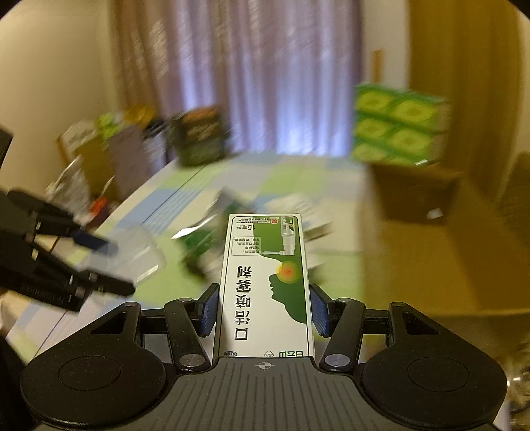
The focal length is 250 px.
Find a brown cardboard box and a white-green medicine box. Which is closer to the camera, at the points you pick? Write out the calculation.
Brown cardboard box: pixel (440, 252), depth ≈ 37.6 cm
White-green medicine box: pixel (264, 313), depth ≈ 12.4 cm
Comparison: 12.4 < 37.6
Closer: white-green medicine box
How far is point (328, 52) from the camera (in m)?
1.164
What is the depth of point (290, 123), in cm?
151.5
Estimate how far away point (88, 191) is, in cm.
110.3
